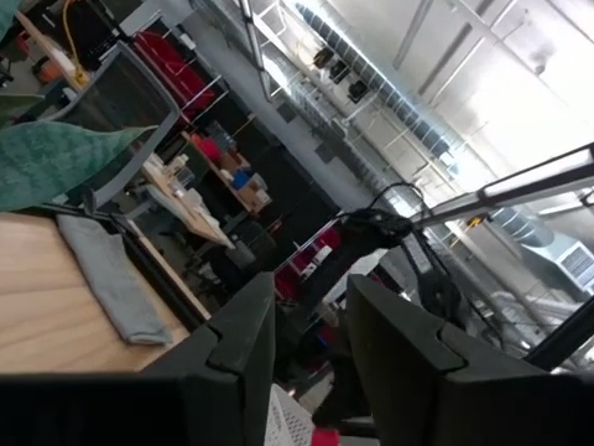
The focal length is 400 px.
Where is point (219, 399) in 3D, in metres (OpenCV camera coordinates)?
(-0.009, 0.021, 0.046)

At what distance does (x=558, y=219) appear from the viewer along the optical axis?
346.9 cm

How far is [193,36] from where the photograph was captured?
4846mm

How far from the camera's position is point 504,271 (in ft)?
14.537

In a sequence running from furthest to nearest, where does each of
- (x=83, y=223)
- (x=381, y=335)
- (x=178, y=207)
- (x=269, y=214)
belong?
(x=269, y=214), (x=178, y=207), (x=83, y=223), (x=381, y=335)

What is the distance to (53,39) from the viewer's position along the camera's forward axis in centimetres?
268.8

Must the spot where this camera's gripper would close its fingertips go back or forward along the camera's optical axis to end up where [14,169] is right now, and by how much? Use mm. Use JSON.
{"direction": "forward", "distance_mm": 86}

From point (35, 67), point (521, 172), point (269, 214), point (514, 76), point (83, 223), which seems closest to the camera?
point (83, 223)

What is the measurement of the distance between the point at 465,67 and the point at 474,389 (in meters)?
3.452

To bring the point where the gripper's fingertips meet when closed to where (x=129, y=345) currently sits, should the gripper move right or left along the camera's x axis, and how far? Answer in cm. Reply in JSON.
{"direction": "left", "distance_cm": 23.3}

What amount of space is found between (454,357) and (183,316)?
2.517 ft

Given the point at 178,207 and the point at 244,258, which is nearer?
the point at 178,207

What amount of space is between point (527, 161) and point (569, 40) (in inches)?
43.78

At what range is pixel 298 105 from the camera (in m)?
4.814

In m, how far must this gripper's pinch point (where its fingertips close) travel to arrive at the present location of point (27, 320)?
0.413

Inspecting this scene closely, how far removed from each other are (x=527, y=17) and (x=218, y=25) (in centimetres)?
360.8

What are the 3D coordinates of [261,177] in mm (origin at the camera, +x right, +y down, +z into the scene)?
(-396, -499, 4428)

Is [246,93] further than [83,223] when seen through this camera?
Yes

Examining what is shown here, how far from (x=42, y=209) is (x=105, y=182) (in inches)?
46.36

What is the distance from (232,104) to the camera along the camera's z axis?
475.4 centimetres

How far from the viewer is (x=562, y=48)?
2333mm

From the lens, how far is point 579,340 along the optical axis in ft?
2.292

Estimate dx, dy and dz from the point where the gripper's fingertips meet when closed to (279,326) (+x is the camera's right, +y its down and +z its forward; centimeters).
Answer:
(-3.8, 17.0, 62.5)

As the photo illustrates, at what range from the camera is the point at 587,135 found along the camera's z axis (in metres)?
2.600

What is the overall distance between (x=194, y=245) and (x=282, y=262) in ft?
3.291

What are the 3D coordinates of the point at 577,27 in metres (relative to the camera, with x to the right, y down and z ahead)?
(1.475, -1.028, 2.185)

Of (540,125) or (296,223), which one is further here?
(296,223)
